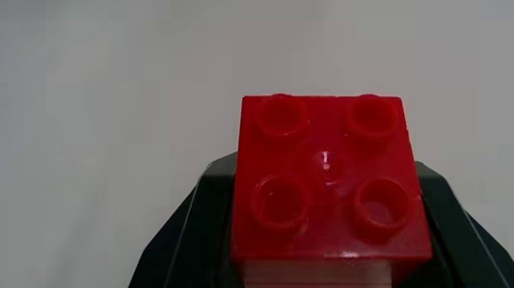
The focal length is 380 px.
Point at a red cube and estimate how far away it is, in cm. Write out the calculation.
Position in the image: (330, 224)
Opposite edges: (235, 196), (421, 198)
Size in the image = √((421 − 235)² + (198 − 196)²) = 186 px
Actual size ≈ 3.2 cm
Distance = focal length × actual size ÷ size in the image = 380 × 3.2 ÷ 186 = 6.5 cm
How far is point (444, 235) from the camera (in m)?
0.063
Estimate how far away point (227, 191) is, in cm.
7.1
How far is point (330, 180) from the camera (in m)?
0.067
